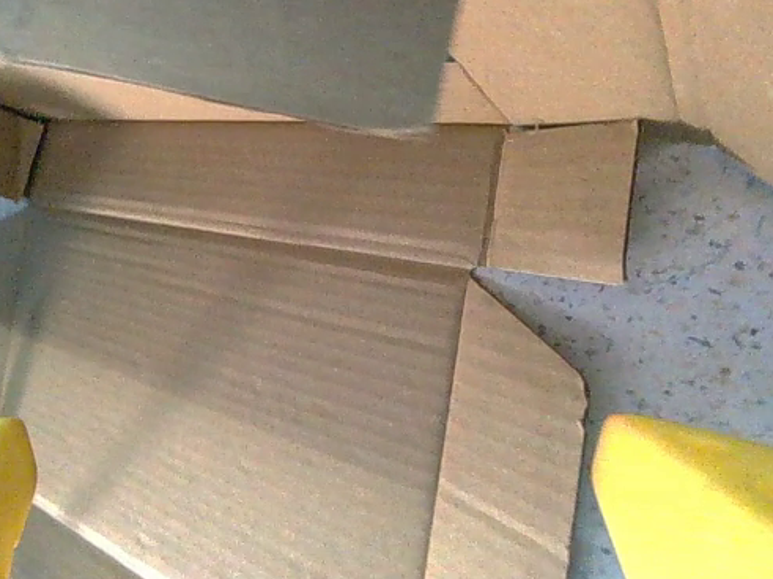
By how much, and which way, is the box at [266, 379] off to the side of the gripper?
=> left: 0.7 in
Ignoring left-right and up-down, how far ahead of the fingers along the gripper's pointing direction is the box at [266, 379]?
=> 5.0 in
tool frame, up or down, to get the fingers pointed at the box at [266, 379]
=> down
